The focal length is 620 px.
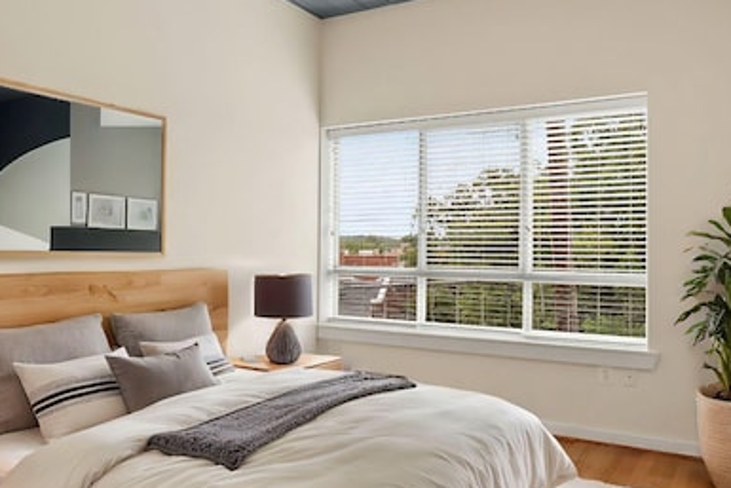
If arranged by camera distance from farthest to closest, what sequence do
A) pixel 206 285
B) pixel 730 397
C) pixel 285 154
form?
pixel 285 154, pixel 206 285, pixel 730 397

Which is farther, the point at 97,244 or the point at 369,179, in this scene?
the point at 369,179

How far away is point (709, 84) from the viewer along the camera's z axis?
11.1 feet

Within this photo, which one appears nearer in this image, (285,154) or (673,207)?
(673,207)

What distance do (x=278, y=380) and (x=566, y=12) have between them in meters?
2.87

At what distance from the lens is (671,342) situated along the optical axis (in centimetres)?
350

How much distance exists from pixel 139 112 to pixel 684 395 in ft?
11.4

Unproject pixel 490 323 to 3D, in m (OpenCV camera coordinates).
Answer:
(0.88, 0.55, 4.23)

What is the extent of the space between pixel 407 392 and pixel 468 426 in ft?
1.60

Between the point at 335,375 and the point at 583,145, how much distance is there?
7.17 ft

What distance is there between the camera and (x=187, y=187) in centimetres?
372

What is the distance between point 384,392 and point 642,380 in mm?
1812

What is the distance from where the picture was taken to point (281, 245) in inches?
175

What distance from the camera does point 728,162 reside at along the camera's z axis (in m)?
3.35

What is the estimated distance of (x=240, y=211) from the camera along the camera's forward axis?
4.10 metres

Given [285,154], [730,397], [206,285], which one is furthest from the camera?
[285,154]

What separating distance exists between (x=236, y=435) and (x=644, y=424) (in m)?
2.65

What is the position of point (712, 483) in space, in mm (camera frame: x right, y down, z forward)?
(1783, 1225, 3062)

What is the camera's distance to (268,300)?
3.86 meters

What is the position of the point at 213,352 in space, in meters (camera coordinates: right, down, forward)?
(-0.79, 0.57, 3.29)

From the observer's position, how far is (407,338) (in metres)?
4.43

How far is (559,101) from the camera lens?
3868 millimetres
